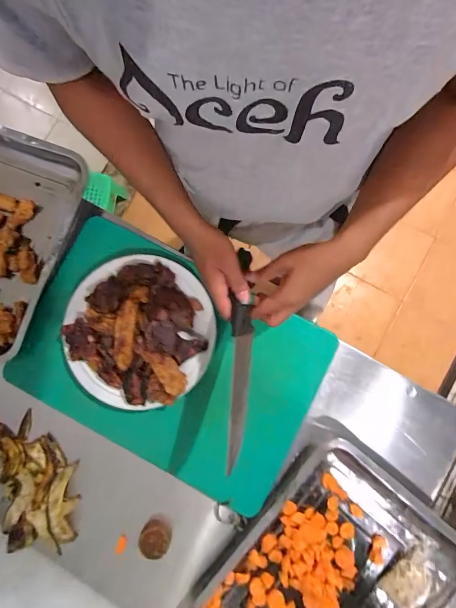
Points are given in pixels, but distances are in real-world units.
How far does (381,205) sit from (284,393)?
0.294m

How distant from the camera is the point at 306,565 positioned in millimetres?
443

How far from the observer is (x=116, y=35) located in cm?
18.9

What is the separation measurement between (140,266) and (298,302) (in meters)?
0.241

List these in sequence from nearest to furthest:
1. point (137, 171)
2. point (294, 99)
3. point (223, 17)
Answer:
point (223, 17), point (294, 99), point (137, 171)

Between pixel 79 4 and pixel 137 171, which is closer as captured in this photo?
pixel 79 4

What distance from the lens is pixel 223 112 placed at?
0.220m

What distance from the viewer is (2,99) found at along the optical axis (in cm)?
132.3

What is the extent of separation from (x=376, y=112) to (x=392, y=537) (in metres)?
0.539

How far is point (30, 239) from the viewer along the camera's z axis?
0.519 metres

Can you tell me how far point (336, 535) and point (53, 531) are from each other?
399 millimetres

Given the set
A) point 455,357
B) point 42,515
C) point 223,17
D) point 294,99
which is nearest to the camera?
point 223,17

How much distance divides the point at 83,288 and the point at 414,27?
46.2 cm

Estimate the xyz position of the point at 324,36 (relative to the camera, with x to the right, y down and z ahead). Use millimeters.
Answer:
(49, -137, 164)

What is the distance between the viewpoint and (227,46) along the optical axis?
17.5 cm

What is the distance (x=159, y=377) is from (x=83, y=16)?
368mm

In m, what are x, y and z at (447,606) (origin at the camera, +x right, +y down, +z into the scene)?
(0.278, 0.383, 0.404)

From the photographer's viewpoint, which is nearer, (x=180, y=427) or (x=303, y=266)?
(x=303, y=266)

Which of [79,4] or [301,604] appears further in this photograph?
[301,604]

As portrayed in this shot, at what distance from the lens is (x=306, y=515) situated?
1.509 feet

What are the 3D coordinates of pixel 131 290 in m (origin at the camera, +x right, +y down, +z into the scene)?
(-0.139, -0.019, 0.462)

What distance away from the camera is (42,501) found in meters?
0.452

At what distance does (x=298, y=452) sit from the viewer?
481mm
